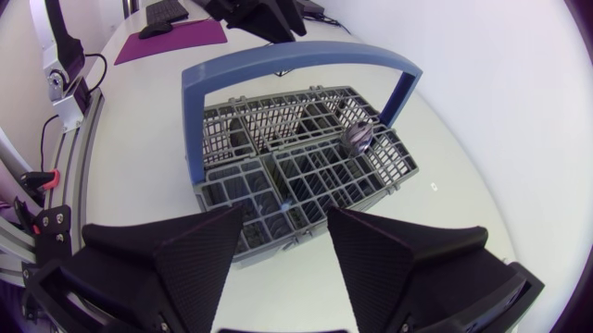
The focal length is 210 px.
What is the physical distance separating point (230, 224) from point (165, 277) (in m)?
0.054

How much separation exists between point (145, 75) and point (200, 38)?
0.731 ft

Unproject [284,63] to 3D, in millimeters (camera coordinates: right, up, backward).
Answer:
(-2, 46, -99)

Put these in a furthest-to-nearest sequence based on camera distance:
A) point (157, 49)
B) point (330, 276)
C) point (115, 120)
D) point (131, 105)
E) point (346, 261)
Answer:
point (157, 49) > point (131, 105) > point (115, 120) > point (330, 276) > point (346, 261)

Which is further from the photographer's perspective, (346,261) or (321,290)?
(321,290)

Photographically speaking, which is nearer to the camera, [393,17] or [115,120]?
[115,120]

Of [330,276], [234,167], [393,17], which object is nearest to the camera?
[234,167]

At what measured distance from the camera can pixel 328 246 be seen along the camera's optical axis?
25.8cm

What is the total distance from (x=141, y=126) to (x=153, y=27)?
0.450 metres

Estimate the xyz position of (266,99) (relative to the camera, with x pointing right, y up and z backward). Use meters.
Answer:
(-0.023, 0.060, -0.218)

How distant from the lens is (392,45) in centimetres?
62.8

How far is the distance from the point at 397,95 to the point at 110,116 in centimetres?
48.7

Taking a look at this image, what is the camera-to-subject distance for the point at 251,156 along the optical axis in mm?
170

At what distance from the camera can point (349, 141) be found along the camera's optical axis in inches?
7.50

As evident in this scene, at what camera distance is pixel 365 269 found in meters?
0.072

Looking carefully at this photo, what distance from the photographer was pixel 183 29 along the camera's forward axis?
55.5 cm

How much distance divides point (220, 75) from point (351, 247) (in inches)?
3.89

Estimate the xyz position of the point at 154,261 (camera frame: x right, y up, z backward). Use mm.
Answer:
(-35, -27, -42)

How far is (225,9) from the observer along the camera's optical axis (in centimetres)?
14.4

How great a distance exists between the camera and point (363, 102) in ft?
0.839

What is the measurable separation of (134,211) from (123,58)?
0.486 m

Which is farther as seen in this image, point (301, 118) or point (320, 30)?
point (320, 30)

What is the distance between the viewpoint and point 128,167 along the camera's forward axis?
260 millimetres
